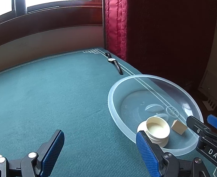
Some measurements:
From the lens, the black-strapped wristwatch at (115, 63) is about 0.398 m away.
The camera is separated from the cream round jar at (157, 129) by 0.194 m.
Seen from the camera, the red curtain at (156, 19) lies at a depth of 0.412 m.
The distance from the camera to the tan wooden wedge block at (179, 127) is 0.194 m.
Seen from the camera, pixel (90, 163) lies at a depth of 0.147 m.
